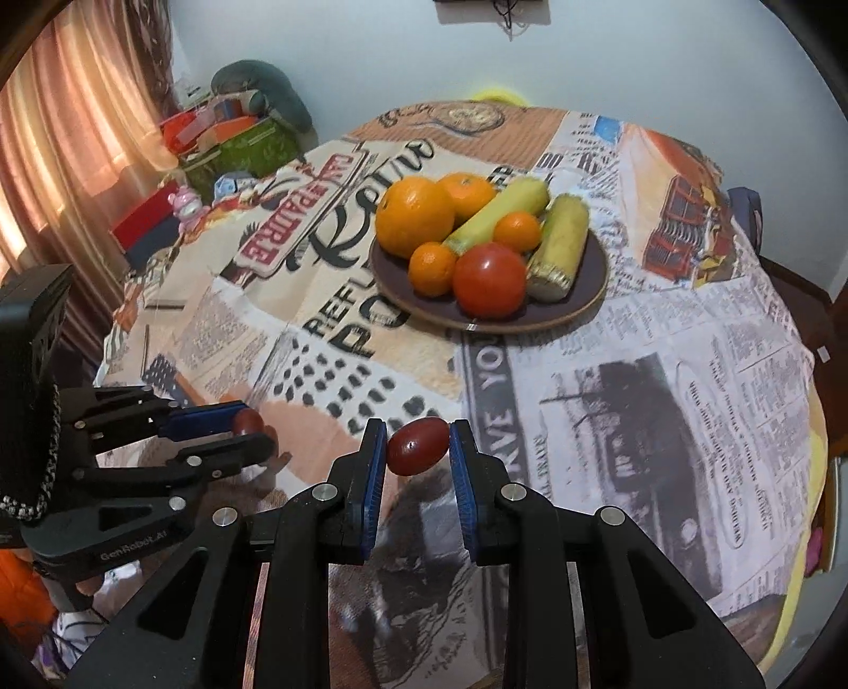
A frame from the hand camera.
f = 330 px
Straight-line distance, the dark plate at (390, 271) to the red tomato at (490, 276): 9.1 centimeters.
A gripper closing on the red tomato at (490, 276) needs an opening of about 4.6 centimeters.
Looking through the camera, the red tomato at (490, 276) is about 18.8 centimeters away.
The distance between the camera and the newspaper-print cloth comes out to 15.7 centimeters.
